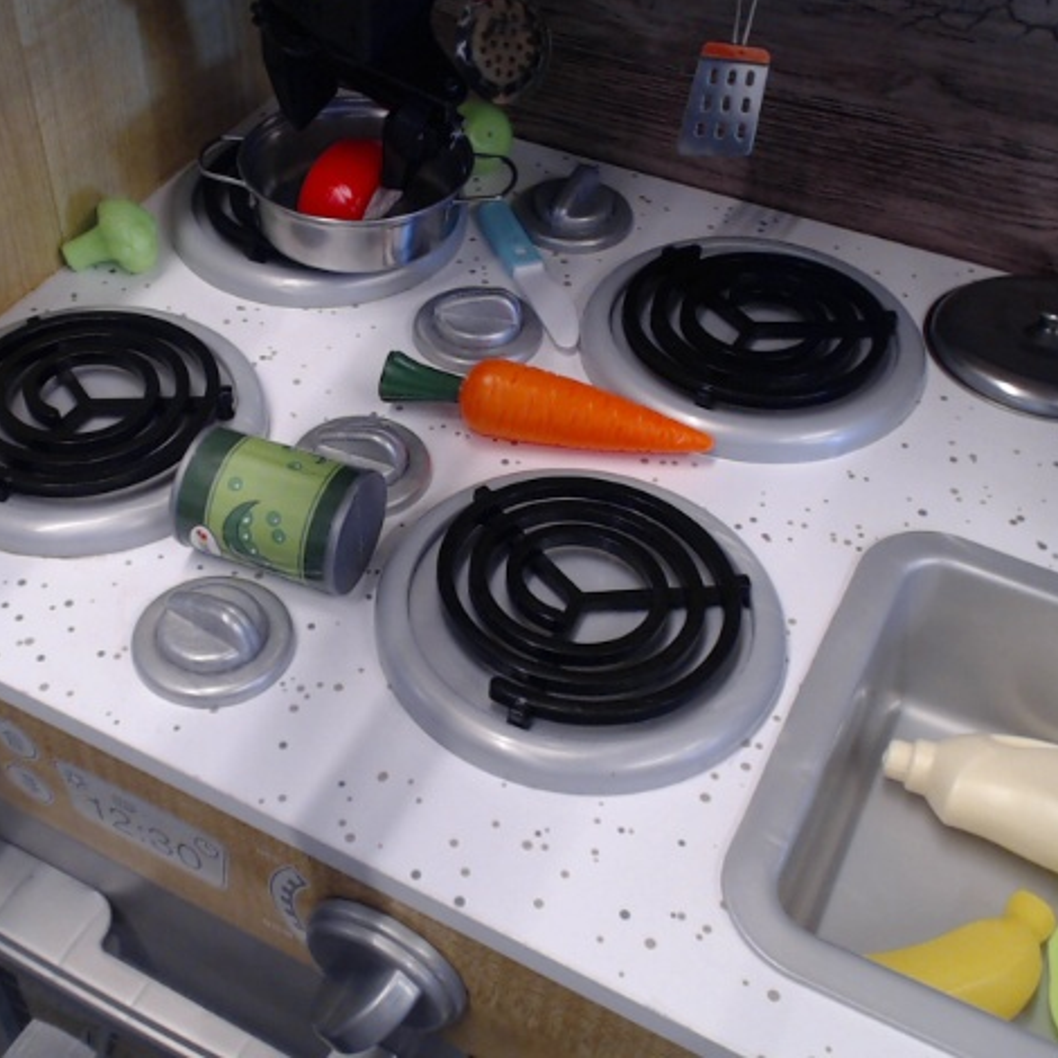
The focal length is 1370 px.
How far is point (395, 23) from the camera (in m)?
0.515
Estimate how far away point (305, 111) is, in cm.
58.6
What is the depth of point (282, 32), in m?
0.541
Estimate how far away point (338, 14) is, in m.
0.504
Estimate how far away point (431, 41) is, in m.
0.523
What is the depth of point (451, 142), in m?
0.534
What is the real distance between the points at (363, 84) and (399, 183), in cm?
4.3
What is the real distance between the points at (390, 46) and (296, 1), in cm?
4.2
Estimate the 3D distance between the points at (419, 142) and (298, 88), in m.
0.068
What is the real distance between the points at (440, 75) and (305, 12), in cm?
5.9
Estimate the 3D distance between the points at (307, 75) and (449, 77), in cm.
8.0
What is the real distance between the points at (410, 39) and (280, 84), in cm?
6.7
